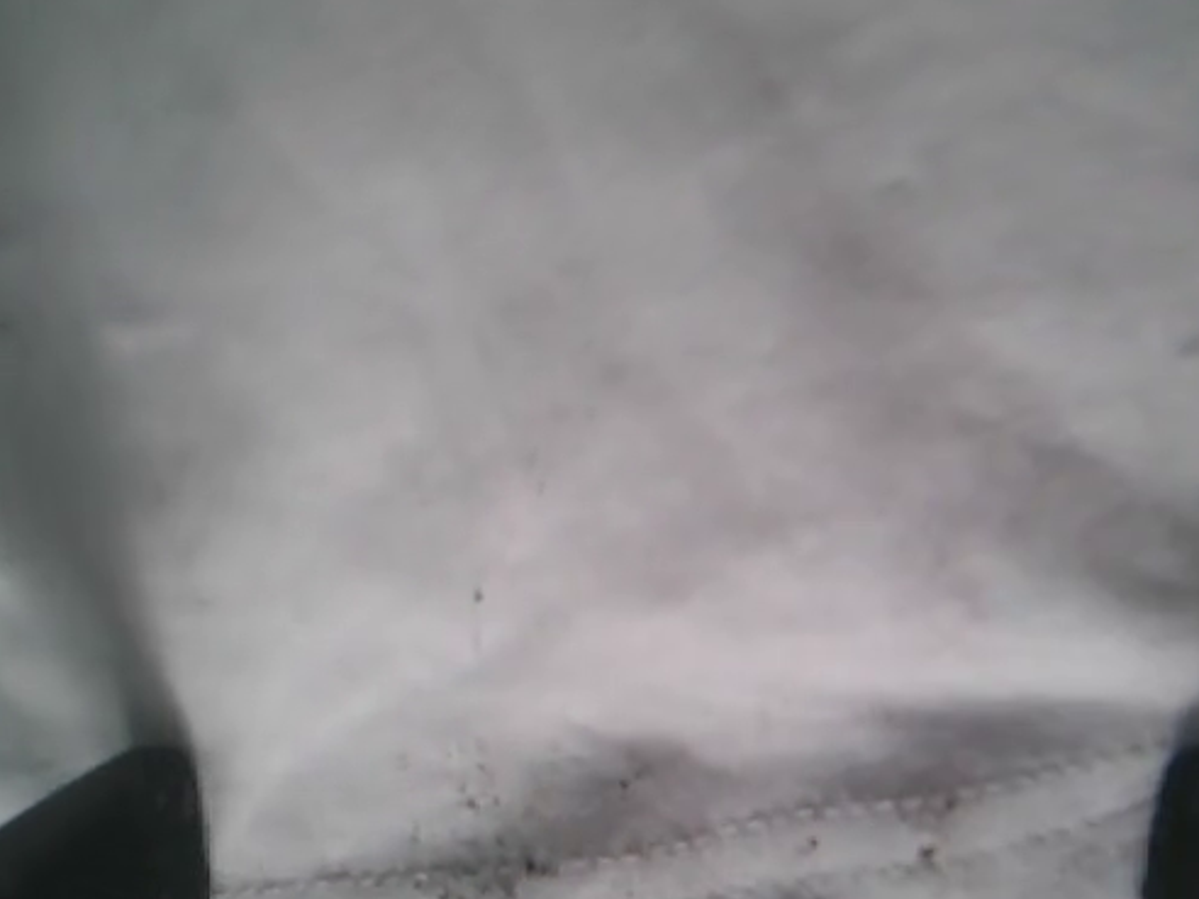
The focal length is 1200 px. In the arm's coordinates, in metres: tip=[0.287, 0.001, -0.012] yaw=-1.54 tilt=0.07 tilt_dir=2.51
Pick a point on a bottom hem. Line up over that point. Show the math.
Bottom hem: pixel (681, 856)
Spot straight below the gripper: (670, 823)
Offset right in the image ≈ 0.001 m
Offset up in the image ≈ -0.004 m
Image right, in the arm's axes = (cos(yaw), sin(yaw)) = (cos(-1.54), sin(-1.54)) = (0.031, -1.000)
Image up, in the arm's axes = (-sin(yaw), cos(yaw)) = (1.000, 0.031)
Move = offset right × image right + offset up × image up = 0.001 × (0.031, -1.000) + (-0.004) × (1.000, 0.031) = (-0.004, -0.001) m
Goal = tip + move = (0.287, 0.001) + (-0.004, -0.001) = (0.283, 0.000) m
Length of the move = √((-0.004)² + (-0.001)²) = 0.004 m
Lined up before moving (within 0.02 m)? 0.004 < 0.02, so yes
